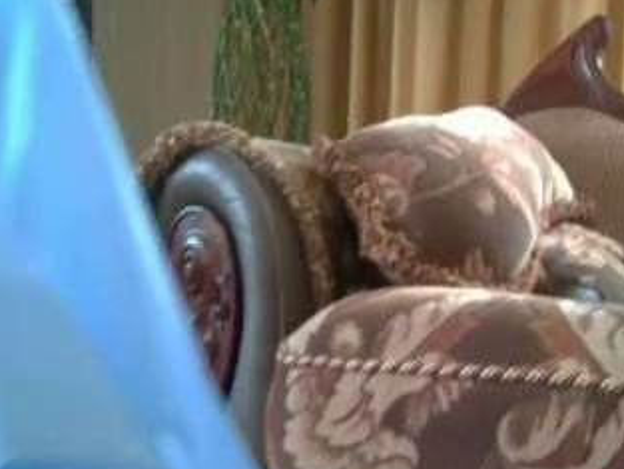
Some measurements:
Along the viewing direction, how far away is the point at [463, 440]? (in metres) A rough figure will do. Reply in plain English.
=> The estimated depth of the point at [463, 440] from the camera is 0.65 m.
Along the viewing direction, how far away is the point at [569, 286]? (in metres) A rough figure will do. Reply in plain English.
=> The estimated depth of the point at [569, 286] from the camera is 1.07 m.
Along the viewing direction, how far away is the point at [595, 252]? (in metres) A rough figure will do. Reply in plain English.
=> The estimated depth of the point at [595, 252] from the camera is 1.15 m.
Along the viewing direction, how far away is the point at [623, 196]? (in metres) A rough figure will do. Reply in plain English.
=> The estimated depth of the point at [623, 196] from the camera is 1.36 m.
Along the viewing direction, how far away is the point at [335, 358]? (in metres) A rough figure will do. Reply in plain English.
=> The estimated depth of the point at [335, 358] from the camera is 0.77 m.
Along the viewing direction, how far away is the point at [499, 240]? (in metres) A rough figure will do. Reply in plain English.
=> The estimated depth of the point at [499, 240] from the camera is 0.91 m.
